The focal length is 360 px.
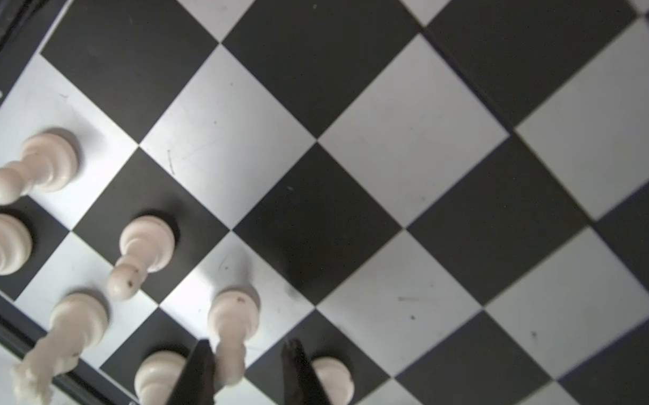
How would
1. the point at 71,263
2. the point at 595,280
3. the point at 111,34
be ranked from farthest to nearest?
1. the point at 595,280
2. the point at 71,263
3. the point at 111,34

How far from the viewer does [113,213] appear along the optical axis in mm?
97

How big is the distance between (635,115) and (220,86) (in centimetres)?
10.7

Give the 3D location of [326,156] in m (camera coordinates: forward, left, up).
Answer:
(0.101, 0.000, 0.012)

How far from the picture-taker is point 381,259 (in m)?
0.12

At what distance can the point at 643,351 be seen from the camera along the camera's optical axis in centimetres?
13.9

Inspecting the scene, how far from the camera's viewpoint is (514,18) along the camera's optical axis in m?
0.10

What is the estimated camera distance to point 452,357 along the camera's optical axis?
13.2cm

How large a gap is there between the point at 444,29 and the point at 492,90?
0.02 metres

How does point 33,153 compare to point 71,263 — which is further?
point 71,263

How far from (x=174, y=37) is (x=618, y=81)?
0.11m

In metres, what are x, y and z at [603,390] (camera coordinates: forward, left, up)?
(0.144, -0.084, -0.054)

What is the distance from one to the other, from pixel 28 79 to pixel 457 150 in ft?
0.39

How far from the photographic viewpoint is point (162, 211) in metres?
0.10

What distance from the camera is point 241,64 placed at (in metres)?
0.09

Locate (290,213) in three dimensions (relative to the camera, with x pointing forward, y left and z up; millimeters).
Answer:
(106, 11, -3)

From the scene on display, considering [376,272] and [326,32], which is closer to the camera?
[326,32]

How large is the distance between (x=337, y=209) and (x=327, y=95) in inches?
1.22

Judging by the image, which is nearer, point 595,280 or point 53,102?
point 53,102

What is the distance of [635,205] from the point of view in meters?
0.12

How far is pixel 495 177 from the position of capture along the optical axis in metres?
0.11

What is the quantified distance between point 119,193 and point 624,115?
0.449 feet

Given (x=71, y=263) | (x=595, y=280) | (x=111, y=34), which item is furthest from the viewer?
(x=595, y=280)
